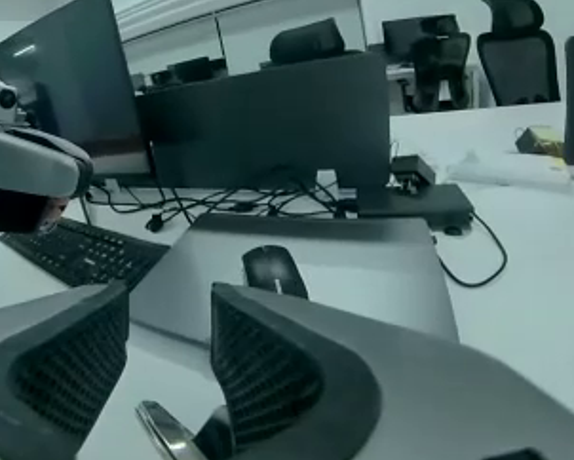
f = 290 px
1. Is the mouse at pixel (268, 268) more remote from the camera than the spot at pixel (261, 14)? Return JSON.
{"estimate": false}
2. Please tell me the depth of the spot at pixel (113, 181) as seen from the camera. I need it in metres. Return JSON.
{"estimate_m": 0.667}
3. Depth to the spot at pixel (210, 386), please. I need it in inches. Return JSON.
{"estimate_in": 10.7}
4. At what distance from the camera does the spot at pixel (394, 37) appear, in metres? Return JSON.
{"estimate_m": 2.680}
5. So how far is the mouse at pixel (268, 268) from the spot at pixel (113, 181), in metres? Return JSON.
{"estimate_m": 0.570}
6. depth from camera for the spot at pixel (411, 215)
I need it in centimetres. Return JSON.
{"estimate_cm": 47.4}
